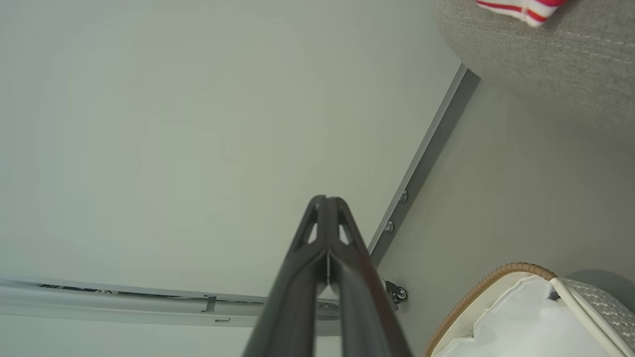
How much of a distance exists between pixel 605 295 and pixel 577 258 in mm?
106

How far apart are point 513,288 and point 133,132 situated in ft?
2.321

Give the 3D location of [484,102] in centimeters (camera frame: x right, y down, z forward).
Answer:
(36.9, -16.8, 65.5)

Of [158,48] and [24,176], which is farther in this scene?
[24,176]

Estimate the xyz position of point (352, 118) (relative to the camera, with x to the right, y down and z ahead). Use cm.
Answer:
(7.8, -13.2, 66.4)

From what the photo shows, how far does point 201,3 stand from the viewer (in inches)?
20.30

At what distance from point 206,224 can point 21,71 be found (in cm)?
45.9

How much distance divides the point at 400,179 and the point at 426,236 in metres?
0.157

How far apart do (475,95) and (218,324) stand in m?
0.833

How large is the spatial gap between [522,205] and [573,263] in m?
0.125

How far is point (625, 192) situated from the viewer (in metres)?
0.385

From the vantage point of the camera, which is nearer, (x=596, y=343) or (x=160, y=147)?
(x=596, y=343)

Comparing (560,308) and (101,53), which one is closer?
(560,308)

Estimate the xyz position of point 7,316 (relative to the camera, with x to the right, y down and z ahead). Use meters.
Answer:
(-0.662, 0.295, 0.600)

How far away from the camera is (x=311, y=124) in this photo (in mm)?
657

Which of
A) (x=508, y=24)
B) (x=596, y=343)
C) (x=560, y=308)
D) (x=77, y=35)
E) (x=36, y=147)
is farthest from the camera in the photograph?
(x=36, y=147)

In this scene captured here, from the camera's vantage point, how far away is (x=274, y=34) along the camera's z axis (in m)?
0.557

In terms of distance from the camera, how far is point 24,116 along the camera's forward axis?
544 millimetres

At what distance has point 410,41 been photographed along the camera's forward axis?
1.955 feet

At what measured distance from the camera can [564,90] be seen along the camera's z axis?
202mm

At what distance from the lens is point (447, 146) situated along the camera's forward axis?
2.443ft

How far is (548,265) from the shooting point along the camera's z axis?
0.463 m

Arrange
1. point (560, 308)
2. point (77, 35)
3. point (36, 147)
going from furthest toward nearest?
point (36, 147) → point (77, 35) → point (560, 308)
